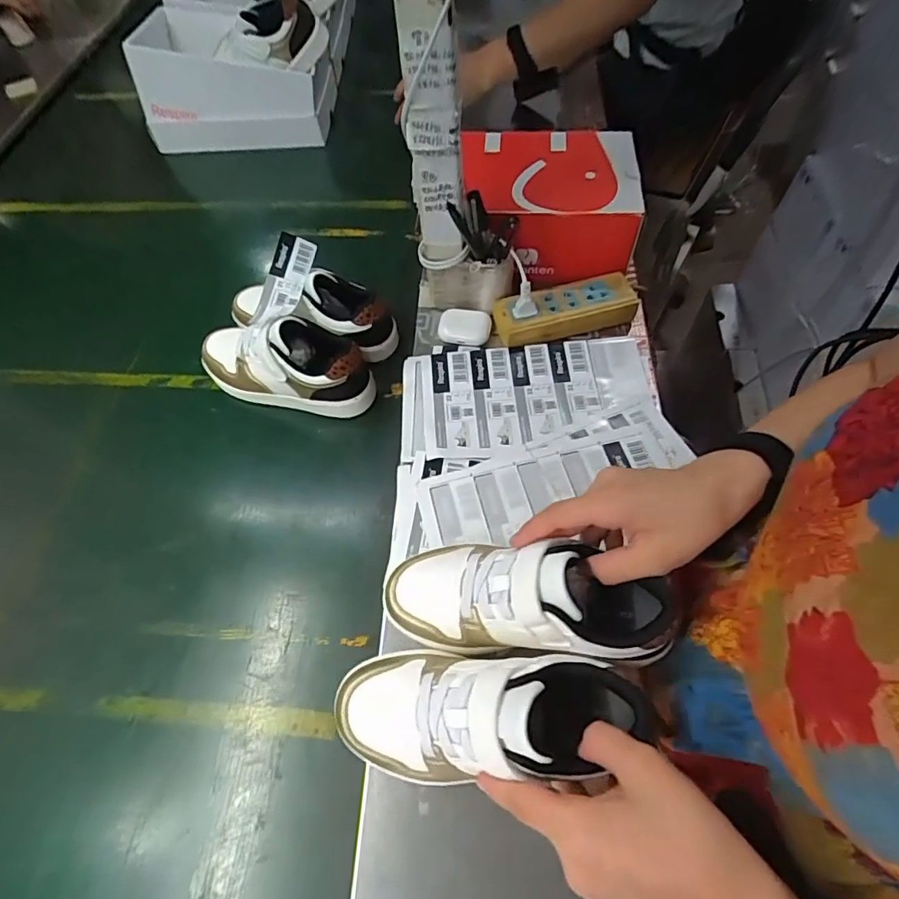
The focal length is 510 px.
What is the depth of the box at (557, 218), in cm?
62.1
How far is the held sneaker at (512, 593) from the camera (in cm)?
36.5
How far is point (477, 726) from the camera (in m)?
0.296
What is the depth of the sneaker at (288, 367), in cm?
56.7
